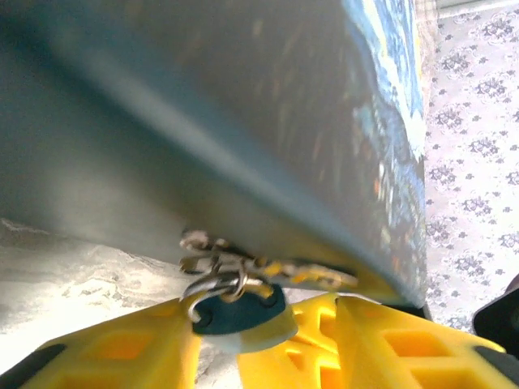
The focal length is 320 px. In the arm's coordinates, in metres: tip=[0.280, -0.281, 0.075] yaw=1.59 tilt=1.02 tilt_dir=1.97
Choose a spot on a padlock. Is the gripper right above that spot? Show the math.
Padlock: pixel (236, 312)
Where the gripper would land: (267, 314)
Error right in the image ≈ -0.013 m
Error up in the image ≈ 0.005 m
Image right, in the arm's axes = (cos(yaw), sin(yaw)) = (cos(1.59), sin(1.59)) = (-0.019, 1.000)
Image up, in the arm's axes = (-sin(yaw), cos(yaw)) = (-1.000, -0.019)
Move = error right × image right + error up × image up = -0.013 × (-0.019, 1.000) + 0.005 × (-1.000, -0.019) = (-0.005, -0.013) m
New position = tip + move = (0.280, -0.281) + (-0.005, -0.013) = (0.275, -0.294) m
Length of the move = √((-0.005)² + (-0.013)²) = 0.014 m
Lined up (within 0.02 m)? 0.014 < 0.02, so yes
